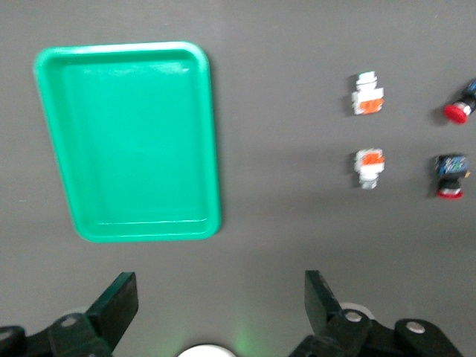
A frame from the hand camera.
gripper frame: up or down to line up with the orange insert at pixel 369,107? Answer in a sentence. To aim directly at the orange insert at pixel 369,107, the end effector must shift, in its own frame, up.
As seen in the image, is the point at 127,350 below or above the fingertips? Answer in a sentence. The point at 127,350 appears below the fingertips in the image.
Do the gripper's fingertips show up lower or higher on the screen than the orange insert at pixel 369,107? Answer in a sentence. The gripper's fingertips are lower in the frame.
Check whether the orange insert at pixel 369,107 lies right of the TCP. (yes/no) yes
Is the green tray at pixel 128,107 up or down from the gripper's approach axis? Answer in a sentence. In the gripper frame, the vertical direction toward the green tray at pixel 128,107 is up.
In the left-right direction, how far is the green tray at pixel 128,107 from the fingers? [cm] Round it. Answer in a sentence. Measured left/right from the fingertips, the green tray at pixel 128,107 sits 18 cm left.
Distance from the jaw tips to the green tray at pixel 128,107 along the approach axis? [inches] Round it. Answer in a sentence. Along where the gripper points, the separation between its tips and the green tray at pixel 128,107 is 13 in.
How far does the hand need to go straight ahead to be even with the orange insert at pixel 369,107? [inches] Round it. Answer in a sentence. The gripper's remaining advance to be level with the orange insert at pixel 369,107 is 12 in.
